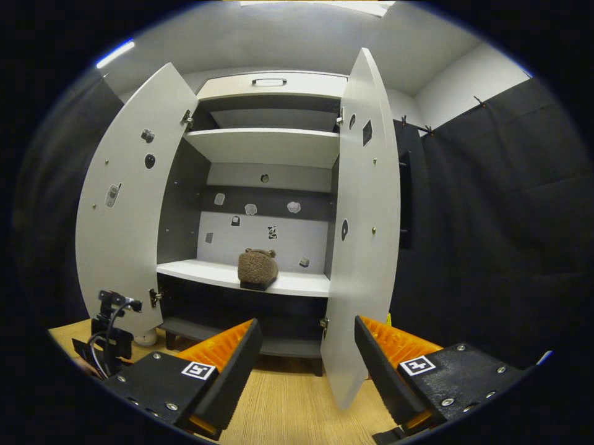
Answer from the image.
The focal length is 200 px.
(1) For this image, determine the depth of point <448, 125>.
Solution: 75.7 cm, roughly.
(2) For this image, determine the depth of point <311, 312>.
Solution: 67.5 cm, roughly.
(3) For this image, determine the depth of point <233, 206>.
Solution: 74.7 cm, roughly.
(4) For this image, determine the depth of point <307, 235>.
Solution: 73.8 cm, roughly.
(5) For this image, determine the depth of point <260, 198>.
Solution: 75.1 cm, roughly.
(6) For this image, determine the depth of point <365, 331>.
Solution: 11.5 cm, roughly.
